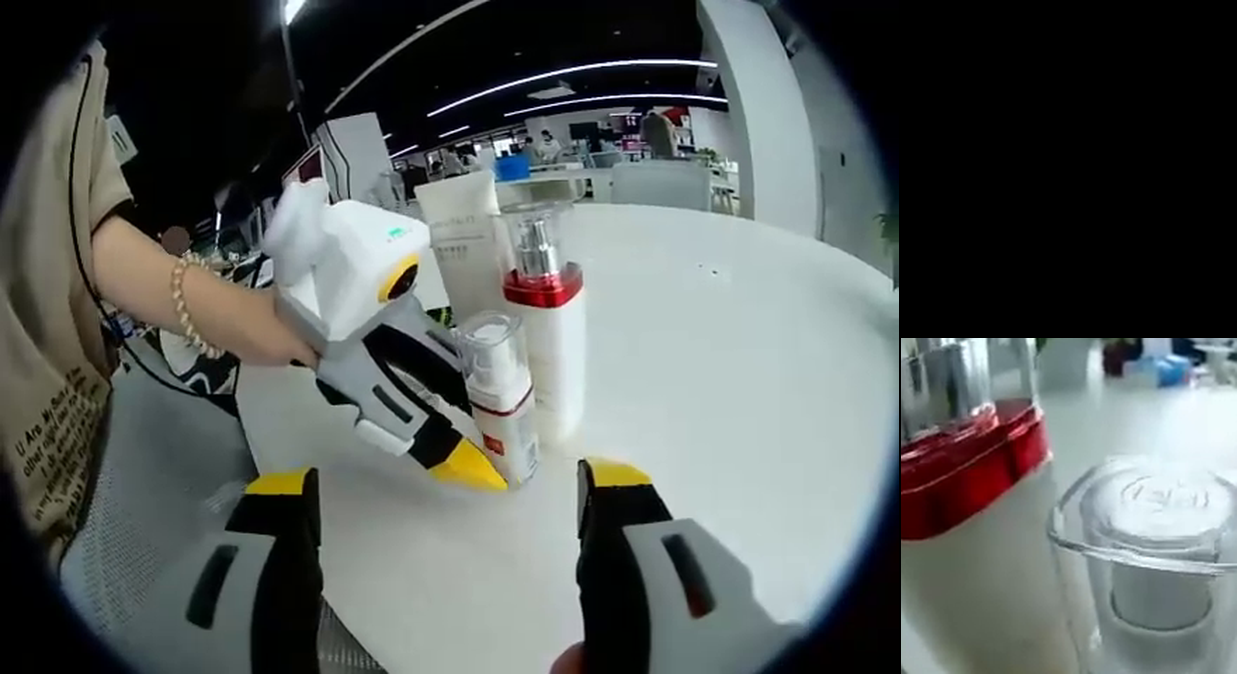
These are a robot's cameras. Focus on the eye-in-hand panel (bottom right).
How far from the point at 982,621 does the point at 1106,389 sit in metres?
0.71

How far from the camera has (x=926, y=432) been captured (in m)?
0.05

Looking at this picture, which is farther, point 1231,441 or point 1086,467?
point 1231,441

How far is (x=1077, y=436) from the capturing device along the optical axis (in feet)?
1.47

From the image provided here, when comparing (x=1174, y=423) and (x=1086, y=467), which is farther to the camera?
(x=1174, y=423)

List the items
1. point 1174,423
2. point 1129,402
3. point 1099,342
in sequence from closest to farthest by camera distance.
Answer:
point 1174,423 → point 1129,402 → point 1099,342

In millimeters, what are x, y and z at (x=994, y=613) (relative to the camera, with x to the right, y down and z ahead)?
(-15, 19, 62)

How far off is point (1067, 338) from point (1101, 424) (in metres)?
0.39

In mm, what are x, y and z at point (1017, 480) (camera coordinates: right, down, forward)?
(-9, -5, 61)

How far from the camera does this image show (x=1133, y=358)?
773 millimetres

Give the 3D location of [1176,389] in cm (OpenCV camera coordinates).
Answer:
(20.8, -25.6, 67.5)

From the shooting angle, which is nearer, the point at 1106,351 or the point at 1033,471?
the point at 1033,471

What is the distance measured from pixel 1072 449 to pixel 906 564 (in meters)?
0.36

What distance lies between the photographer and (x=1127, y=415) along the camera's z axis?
51.2cm

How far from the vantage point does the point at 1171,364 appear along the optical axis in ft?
2.28

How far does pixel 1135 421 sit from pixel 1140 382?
29.9 cm

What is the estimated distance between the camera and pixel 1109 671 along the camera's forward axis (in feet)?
0.17

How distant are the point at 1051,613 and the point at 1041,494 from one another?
26mm

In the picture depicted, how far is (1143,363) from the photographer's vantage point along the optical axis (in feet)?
2.31

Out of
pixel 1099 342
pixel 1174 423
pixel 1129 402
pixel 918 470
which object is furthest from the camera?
pixel 1099 342

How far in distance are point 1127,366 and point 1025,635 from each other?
75.8 centimetres

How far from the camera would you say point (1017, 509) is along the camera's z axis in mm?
60

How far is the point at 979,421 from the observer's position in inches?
2.28
